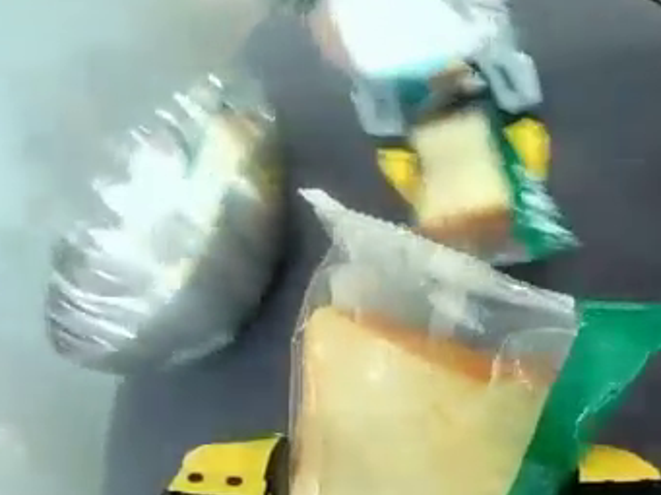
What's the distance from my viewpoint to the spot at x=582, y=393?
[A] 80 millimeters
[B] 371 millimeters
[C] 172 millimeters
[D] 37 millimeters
[A]

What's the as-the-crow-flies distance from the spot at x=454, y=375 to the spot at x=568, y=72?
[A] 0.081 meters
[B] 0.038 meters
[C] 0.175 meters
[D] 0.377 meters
[D]

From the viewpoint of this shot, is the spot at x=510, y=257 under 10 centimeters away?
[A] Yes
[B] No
[B]

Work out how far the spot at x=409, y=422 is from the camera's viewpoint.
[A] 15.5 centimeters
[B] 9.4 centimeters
[B]

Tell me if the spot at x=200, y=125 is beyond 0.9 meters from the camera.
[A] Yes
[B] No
[B]

